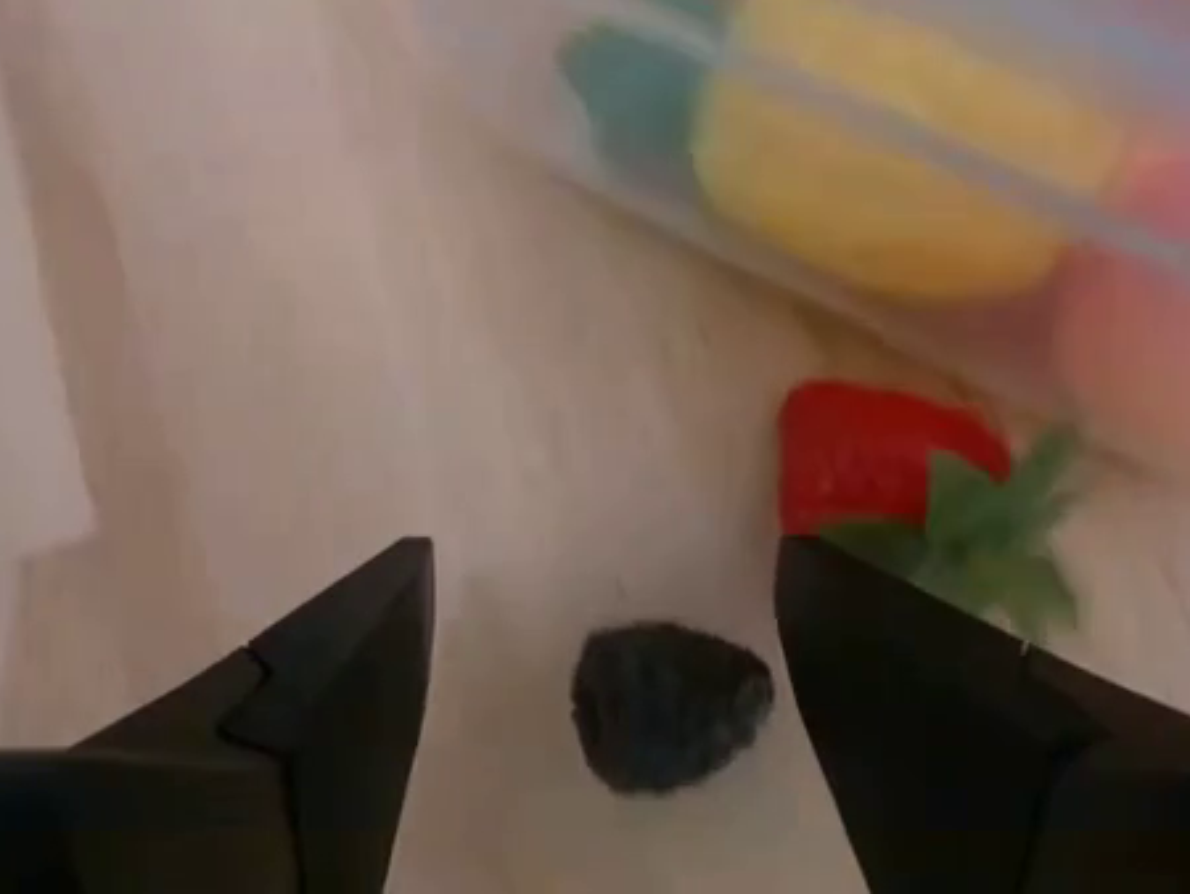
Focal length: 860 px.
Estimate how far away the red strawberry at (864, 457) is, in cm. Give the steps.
True span ~ 3.5 cm
Edge pixels: (778, 457), (1008, 457)
Span in the image = 1008 - 778 = 230 px
Distance = focal length * true span / span in the image = 860 * 3.5 / 230 = 13.1 cm
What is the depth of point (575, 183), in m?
0.154
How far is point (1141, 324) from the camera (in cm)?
10.9
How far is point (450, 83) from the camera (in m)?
0.162
